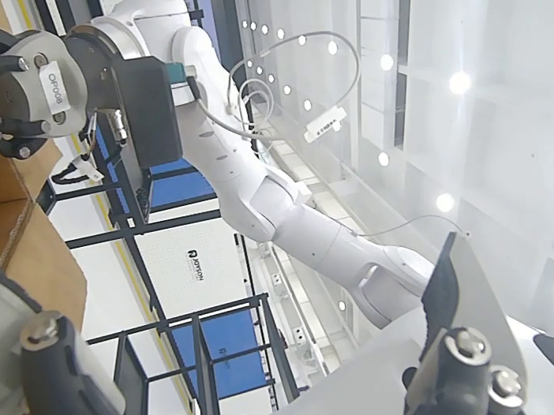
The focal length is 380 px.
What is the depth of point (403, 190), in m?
5.98
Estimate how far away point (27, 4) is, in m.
2.55
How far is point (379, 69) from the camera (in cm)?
580.7
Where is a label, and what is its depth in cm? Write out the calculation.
Pixel: (52, 83)
Edges: (47, 64), (60, 111)
Apparent size = √((60 - 47)² + (111 - 64)²) = 49 px
Actual size ≈ 3.3 cm
Depth = focal length · actual size / apparent size = 380 · 3.3 / 49 = 25.6 cm
